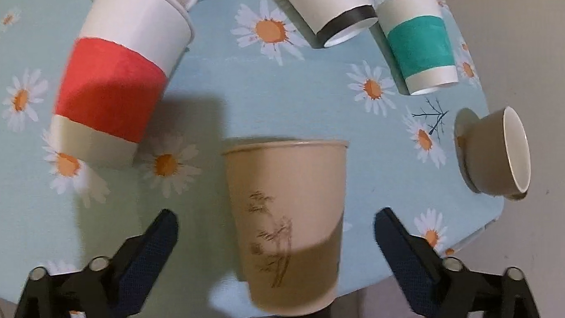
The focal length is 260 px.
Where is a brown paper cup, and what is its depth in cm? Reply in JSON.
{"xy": [285, 220], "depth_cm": 10.7}
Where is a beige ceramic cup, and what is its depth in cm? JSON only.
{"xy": [495, 150], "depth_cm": 18.8}
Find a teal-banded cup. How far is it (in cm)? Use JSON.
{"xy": [419, 41], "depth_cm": 18.9}
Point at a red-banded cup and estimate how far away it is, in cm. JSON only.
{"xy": [120, 72], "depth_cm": 10.0}
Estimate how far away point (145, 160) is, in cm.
14.7
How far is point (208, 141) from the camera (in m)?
0.163
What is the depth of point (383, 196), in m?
0.194
